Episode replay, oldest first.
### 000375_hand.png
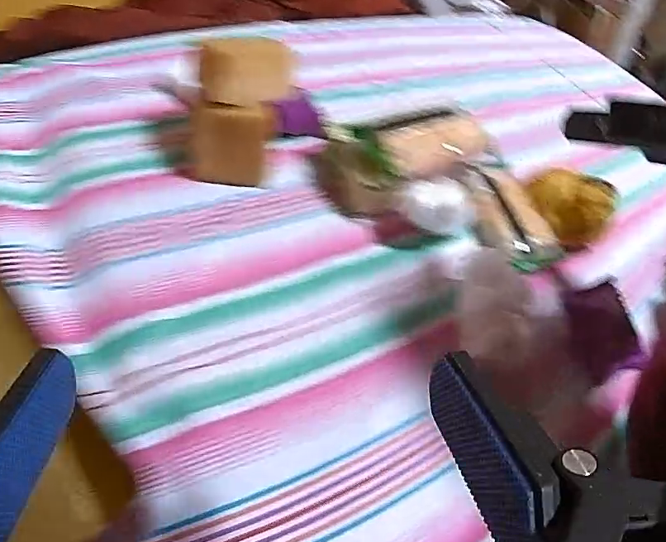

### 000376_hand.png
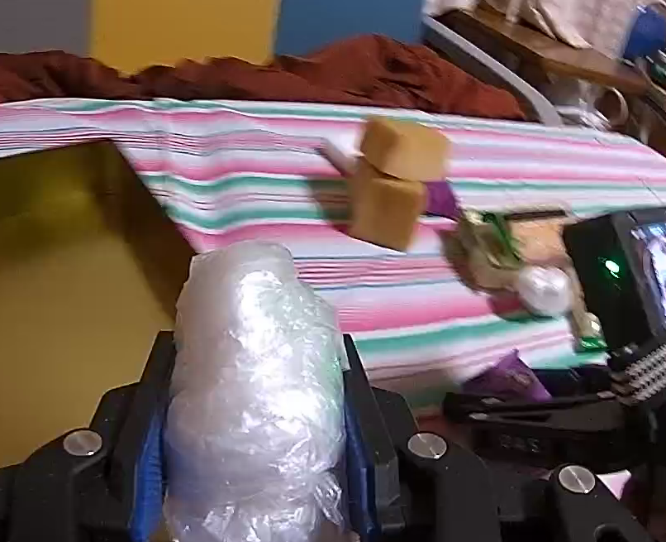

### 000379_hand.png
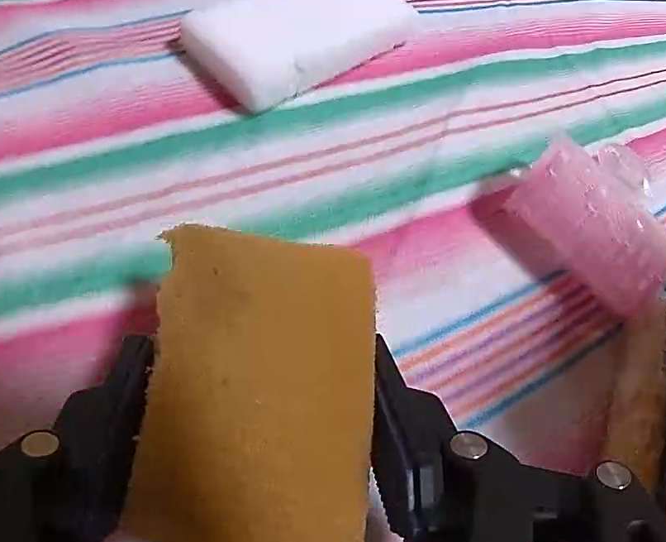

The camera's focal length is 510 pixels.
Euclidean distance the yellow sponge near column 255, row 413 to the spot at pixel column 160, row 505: 0.022 m.
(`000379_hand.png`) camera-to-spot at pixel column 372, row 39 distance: 0.205 m.
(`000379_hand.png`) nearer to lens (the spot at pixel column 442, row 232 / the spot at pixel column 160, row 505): The spot at pixel column 160, row 505.
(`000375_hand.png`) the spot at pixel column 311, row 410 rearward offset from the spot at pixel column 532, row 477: 0.161 m.
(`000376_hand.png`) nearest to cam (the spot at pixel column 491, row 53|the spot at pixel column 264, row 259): The spot at pixel column 264, row 259.
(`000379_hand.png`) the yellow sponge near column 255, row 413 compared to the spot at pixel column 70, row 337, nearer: The yellow sponge near column 255, row 413.
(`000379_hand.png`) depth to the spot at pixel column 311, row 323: 0.097 m.
